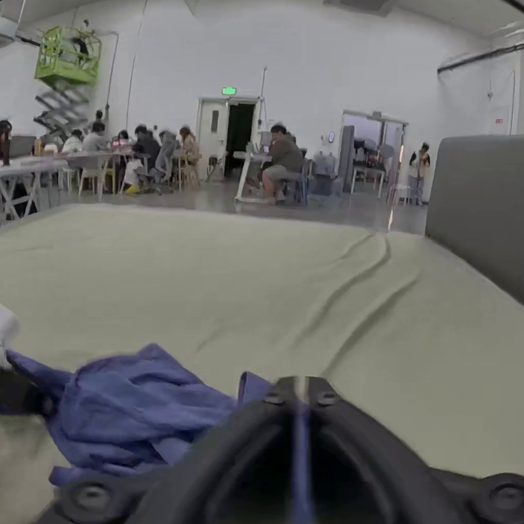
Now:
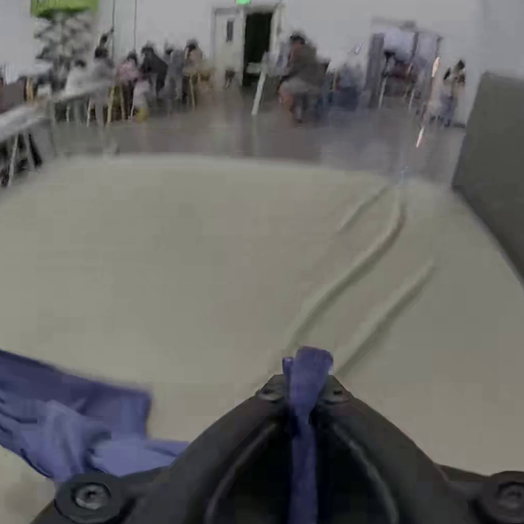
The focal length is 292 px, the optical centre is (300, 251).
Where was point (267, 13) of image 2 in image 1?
[250, 105]
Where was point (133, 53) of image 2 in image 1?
[125, 133]
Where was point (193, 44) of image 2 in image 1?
[186, 128]
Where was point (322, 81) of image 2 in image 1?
[301, 168]
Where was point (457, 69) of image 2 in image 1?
[422, 151]
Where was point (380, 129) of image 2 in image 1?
[354, 211]
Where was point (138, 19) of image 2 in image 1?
[131, 102]
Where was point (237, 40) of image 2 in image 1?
[221, 130]
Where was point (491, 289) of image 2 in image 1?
[468, 288]
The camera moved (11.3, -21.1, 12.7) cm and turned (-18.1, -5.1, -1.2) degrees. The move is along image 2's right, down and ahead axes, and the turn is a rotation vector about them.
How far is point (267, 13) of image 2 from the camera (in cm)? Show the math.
In image 1: (250, 105)
Lens distortion: too large to triangulate
Depth ≈ 492.0 cm
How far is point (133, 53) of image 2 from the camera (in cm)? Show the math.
In image 1: (125, 133)
Lens distortion: too large to triangulate
Depth ≈ 447.3 cm
